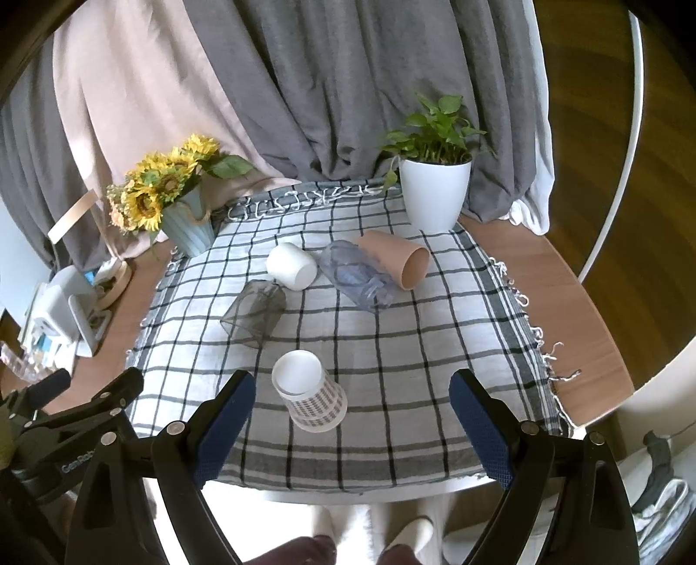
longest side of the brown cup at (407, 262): 111 mm
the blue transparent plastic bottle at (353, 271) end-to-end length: 132 mm
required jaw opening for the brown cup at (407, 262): 56 mm
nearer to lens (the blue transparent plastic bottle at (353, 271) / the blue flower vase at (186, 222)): The blue transparent plastic bottle
